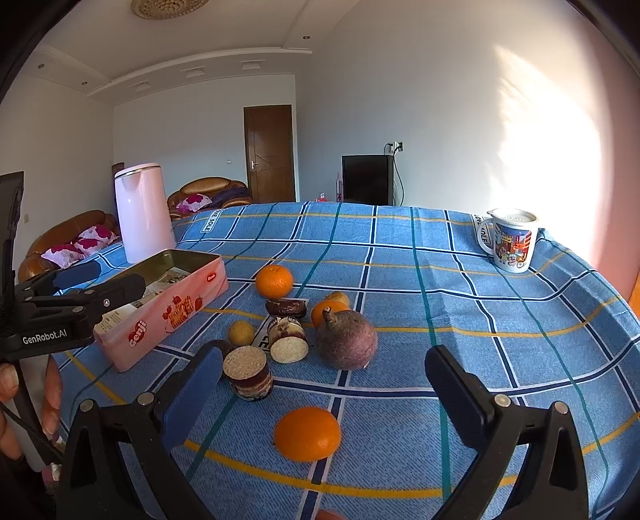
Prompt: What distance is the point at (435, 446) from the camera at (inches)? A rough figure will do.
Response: 5

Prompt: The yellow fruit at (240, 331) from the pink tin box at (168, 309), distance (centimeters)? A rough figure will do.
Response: 10

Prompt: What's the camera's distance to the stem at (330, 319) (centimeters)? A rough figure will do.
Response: 18

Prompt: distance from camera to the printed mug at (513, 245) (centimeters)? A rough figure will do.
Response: 31

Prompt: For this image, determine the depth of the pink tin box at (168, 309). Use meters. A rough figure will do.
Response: 0.23

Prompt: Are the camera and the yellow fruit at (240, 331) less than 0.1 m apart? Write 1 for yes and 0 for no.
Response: 0

